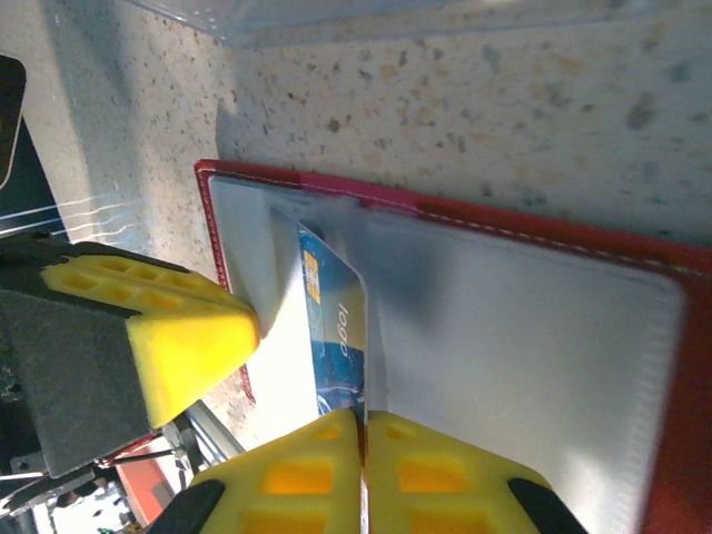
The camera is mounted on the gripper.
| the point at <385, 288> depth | 10.1 cm |
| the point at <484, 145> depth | 7.3 cm |
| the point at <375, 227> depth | 9.7 cm |
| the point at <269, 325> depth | 15.5 cm |
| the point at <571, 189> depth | 6.5 cm |
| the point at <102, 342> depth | 11.5 cm |
